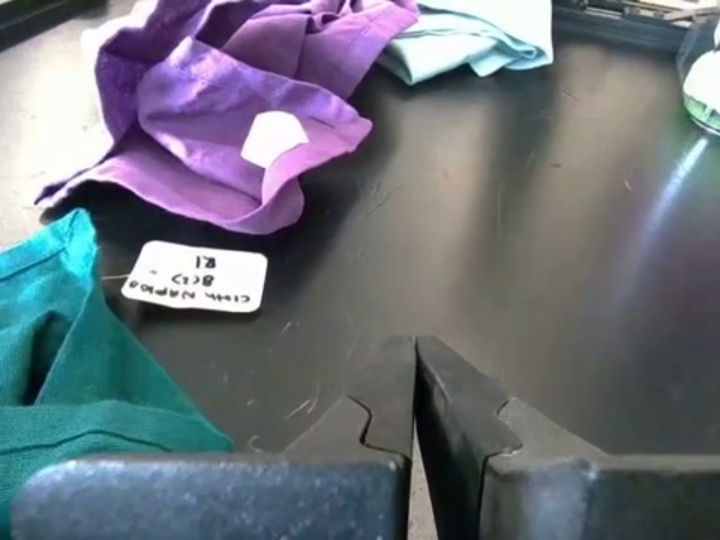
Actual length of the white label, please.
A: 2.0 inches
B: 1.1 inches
A
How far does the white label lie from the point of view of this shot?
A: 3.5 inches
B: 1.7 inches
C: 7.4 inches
C
